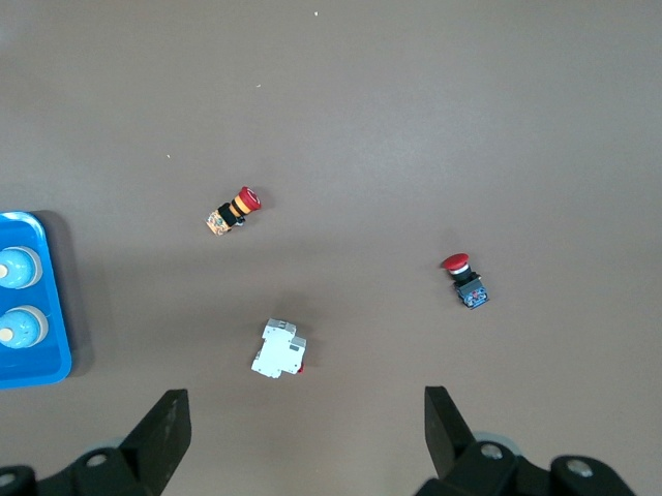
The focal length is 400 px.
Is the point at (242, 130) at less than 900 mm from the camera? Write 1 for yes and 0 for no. 1
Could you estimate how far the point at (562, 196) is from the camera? roughly 588 mm
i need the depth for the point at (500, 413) roughly 637 mm
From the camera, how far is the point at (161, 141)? roughly 581 mm
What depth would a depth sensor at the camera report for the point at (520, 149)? roughly 578 mm
